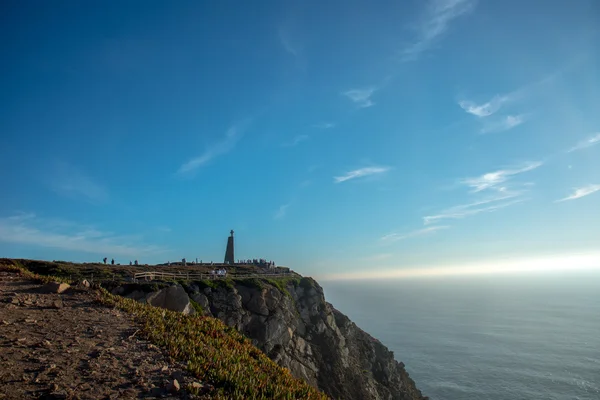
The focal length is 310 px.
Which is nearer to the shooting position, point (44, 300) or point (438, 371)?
point (44, 300)

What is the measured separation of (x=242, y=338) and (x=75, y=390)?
9940mm

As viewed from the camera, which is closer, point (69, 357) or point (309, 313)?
point (69, 357)

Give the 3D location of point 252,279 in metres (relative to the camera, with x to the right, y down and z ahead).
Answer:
(-4.73, 7.92, 31.03)

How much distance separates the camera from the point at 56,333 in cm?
1088

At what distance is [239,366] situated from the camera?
10742 mm

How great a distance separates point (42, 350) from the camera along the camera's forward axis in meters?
9.38

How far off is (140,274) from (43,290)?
378 inches

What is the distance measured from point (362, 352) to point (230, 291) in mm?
20323

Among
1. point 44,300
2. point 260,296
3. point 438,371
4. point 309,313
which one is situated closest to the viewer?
point 44,300

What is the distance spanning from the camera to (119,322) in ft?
43.2

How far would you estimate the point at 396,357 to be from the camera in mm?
78875

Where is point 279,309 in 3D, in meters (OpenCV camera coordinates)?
(-1.91, 10.19, 29.00)

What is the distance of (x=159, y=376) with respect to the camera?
28.7 ft

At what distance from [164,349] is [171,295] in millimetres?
13310

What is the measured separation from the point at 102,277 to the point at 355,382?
2519 centimetres

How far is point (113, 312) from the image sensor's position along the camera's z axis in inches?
569

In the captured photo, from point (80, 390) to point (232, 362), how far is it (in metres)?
4.88

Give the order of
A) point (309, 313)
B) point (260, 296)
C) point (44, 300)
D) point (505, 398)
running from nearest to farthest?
point (44, 300)
point (260, 296)
point (309, 313)
point (505, 398)

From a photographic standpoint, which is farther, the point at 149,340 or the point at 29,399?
the point at 149,340

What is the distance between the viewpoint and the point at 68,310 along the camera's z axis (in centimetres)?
1363

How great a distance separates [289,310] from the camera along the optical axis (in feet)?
103

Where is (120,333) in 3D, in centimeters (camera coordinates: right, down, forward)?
(-683, 508, 1186)
